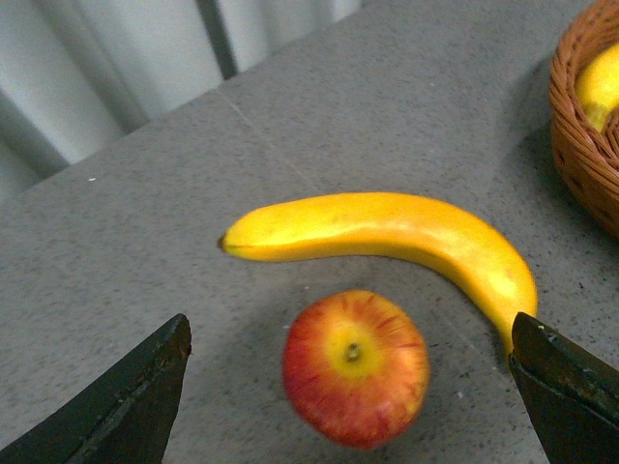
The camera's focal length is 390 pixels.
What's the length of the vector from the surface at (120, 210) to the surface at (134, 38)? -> 13.6 cm
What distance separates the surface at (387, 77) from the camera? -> 33.3 cm
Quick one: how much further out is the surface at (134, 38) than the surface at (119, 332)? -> 5.9 cm
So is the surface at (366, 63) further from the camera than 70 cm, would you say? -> No
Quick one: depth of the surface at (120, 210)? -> 29.1 cm
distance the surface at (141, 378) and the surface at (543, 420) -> 8.7 cm
